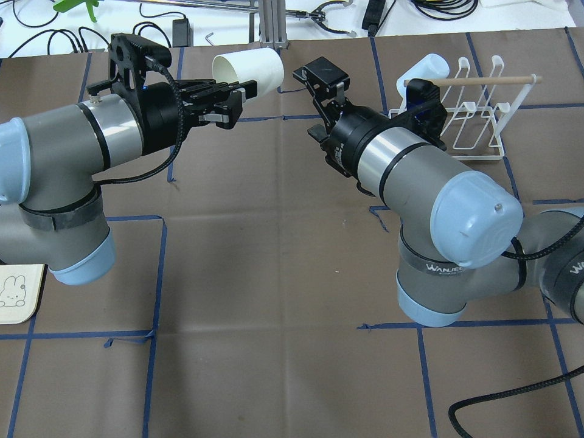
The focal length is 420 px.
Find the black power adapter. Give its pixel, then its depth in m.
(182, 30), 1.216 m
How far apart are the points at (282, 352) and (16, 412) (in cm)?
48.0
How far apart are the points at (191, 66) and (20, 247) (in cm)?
73.2
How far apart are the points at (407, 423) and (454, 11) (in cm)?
109.5
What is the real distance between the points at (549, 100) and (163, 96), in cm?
90.0
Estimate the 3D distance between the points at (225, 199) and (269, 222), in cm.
10.8
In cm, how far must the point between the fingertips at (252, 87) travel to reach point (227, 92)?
5.6
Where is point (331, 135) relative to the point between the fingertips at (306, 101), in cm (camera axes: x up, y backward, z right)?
-6.8, 10.4, 1.9
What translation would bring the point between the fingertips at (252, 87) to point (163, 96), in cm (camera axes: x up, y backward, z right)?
-4.4, 10.9, -9.4
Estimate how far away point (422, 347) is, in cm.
76.2
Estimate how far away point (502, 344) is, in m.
0.756
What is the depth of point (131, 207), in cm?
90.8
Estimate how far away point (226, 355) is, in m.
0.771
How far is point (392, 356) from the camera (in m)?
0.755
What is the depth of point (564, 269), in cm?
39.8
